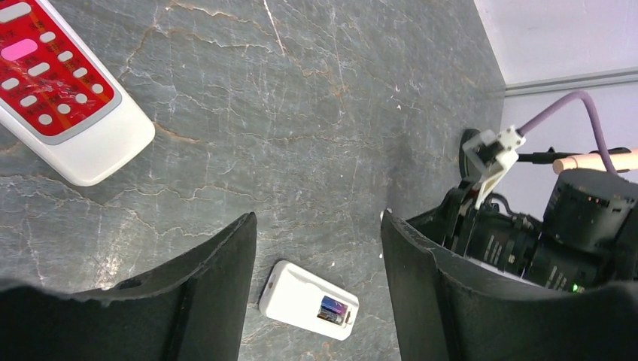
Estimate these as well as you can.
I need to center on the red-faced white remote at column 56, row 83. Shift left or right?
Left
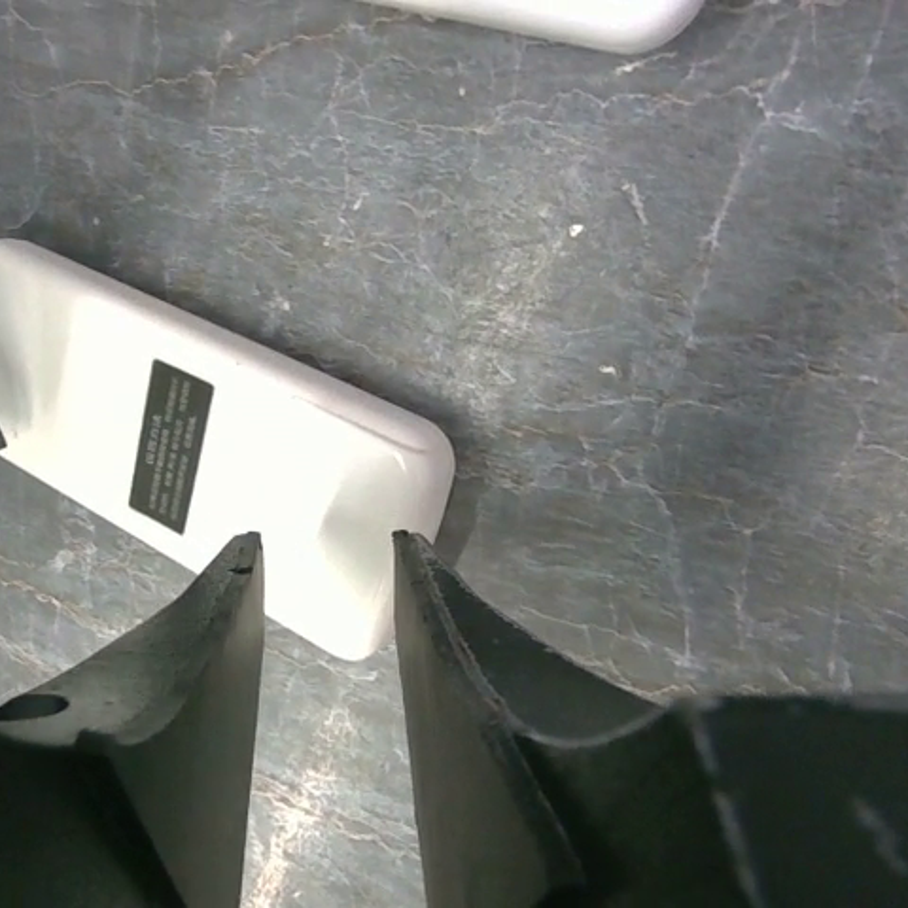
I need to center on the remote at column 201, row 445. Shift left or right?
Left
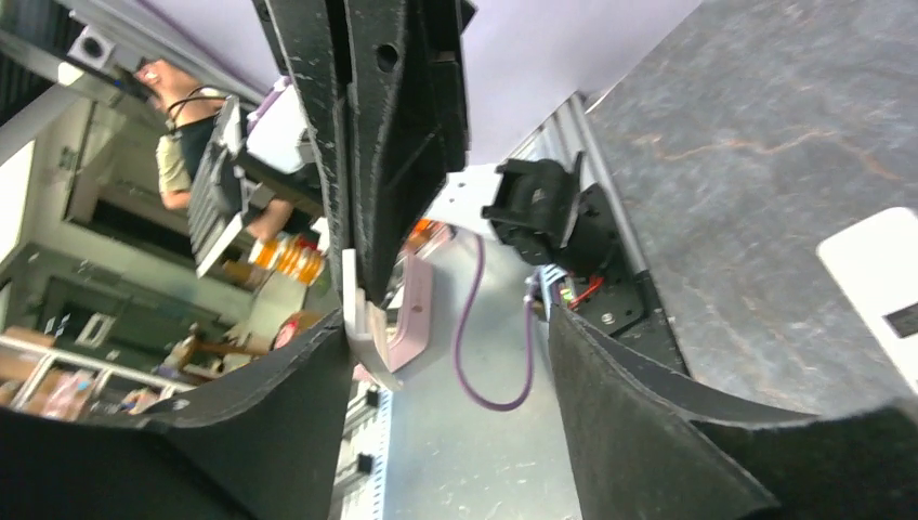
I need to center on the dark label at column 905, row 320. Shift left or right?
Right
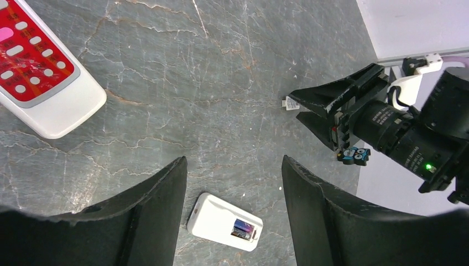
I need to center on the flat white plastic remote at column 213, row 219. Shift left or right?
Left
